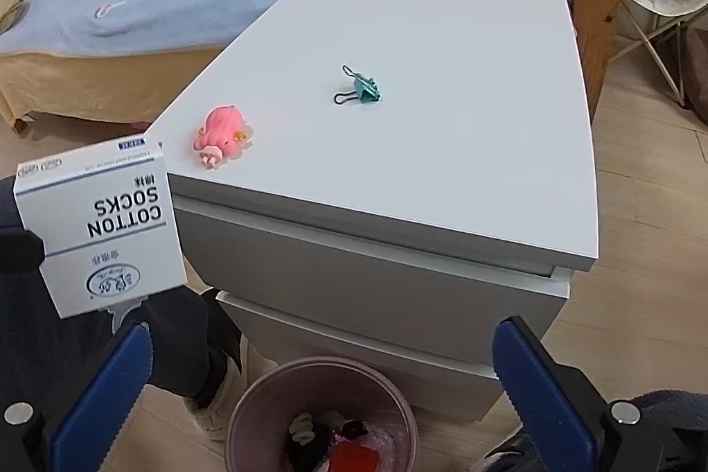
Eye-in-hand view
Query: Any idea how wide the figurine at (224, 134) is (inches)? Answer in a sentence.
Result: The width across the figurine at (224, 134) works out to 1.6 inches.
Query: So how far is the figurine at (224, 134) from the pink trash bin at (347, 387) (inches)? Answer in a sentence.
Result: The distance of the figurine at (224, 134) from the pink trash bin at (347, 387) is about 14.5 inches.
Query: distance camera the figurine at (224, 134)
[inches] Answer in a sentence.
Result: The z-distance from the camera to the figurine at (224, 134) is 11.6 inches.
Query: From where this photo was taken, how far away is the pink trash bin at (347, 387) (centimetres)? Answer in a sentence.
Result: In this image, the depth of the pink trash bin at (347, 387) is roughly 50.9 centimetres.
